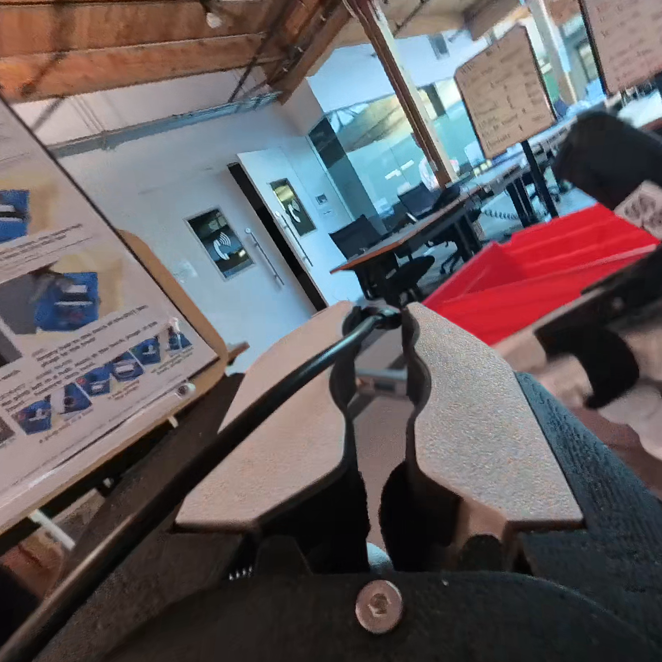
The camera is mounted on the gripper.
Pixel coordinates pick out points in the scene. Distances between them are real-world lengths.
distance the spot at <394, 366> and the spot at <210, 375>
Approx. 28.4 cm
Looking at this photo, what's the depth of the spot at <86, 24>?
Approx. 365.2 cm
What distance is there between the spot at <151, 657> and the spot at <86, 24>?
Approx. 486.6 cm
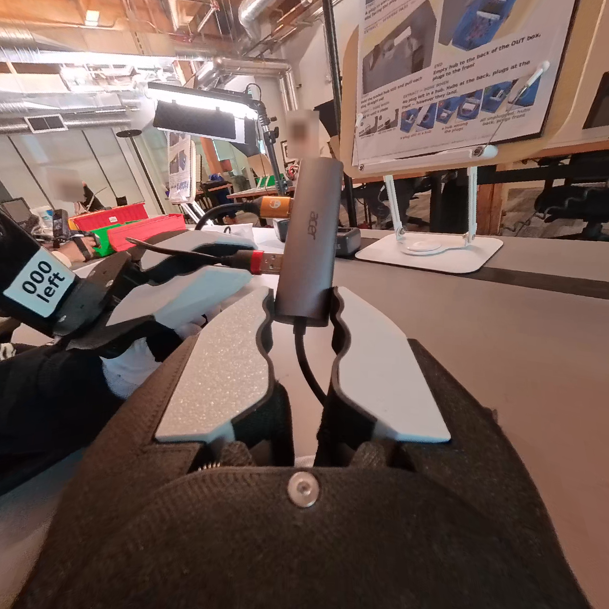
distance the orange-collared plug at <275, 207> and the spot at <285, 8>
Approx. 558.6 cm
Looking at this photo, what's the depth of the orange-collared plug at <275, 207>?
Approx. 15.7 cm
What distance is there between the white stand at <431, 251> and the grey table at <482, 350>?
Approx. 26.1 cm
